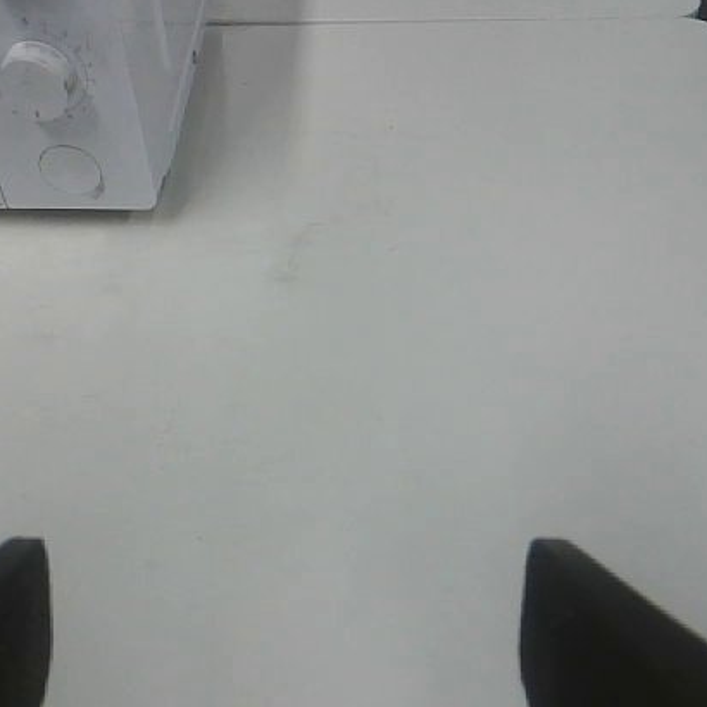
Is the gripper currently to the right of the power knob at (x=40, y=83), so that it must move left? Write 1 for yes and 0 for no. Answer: 1
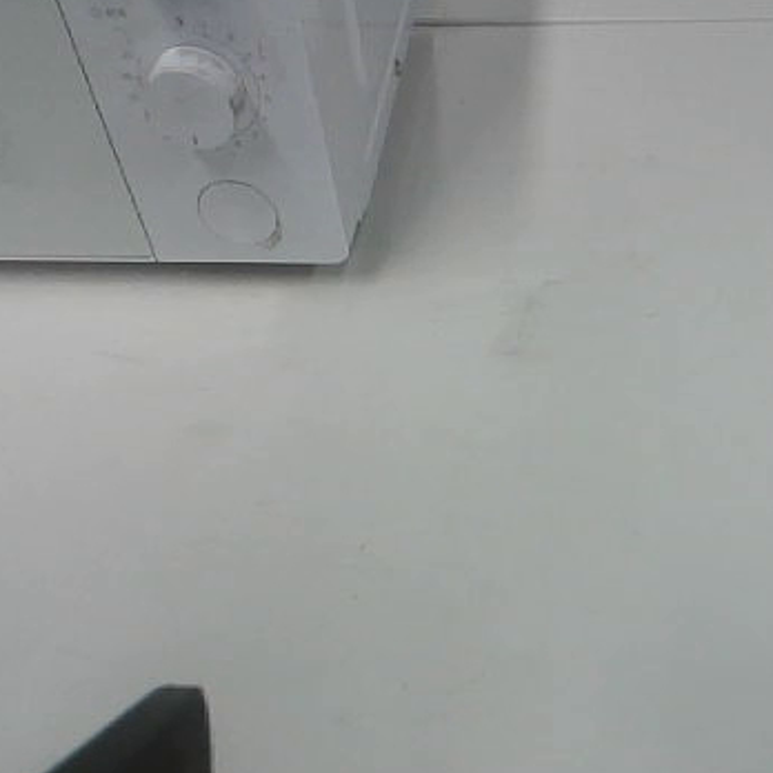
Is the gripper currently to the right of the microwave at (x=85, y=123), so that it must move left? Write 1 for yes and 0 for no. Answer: 1
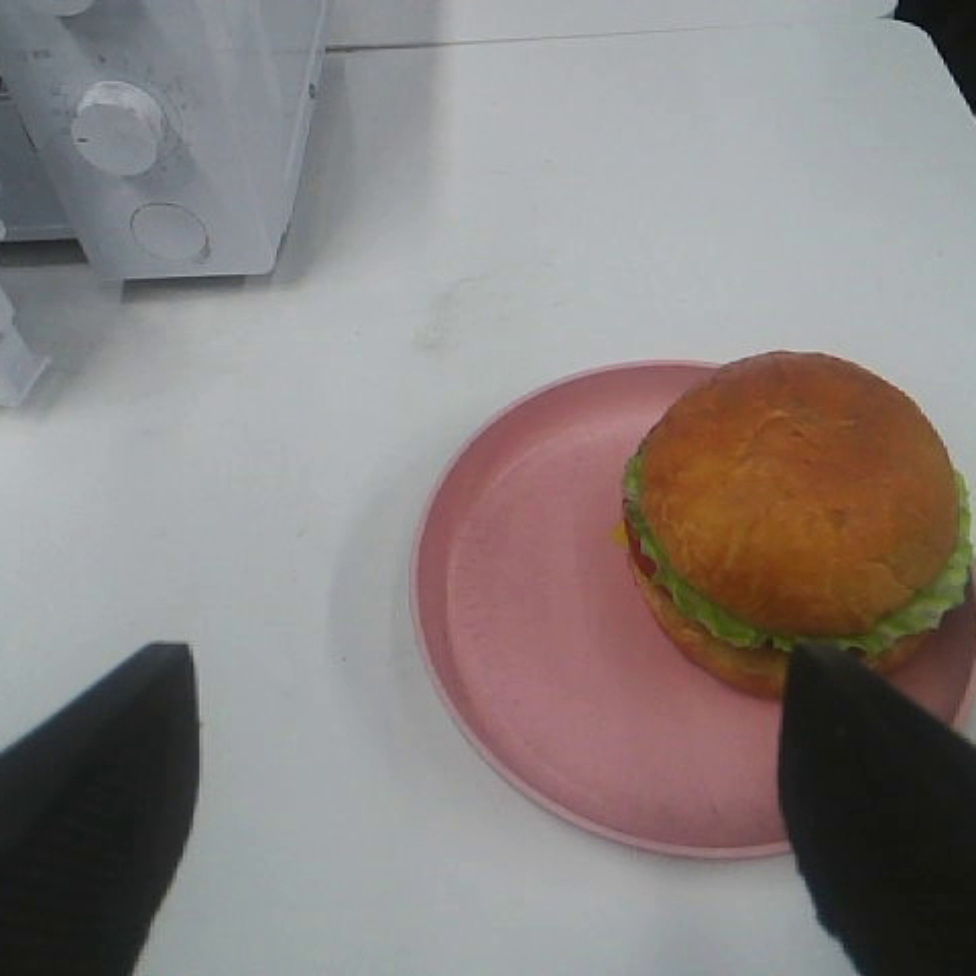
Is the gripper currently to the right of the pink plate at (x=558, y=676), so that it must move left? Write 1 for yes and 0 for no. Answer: 0
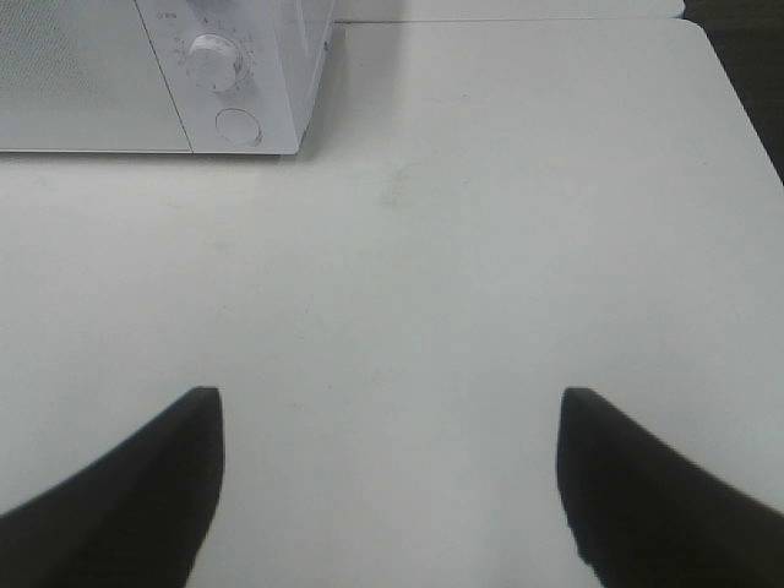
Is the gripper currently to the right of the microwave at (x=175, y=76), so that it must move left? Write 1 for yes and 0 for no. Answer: 1
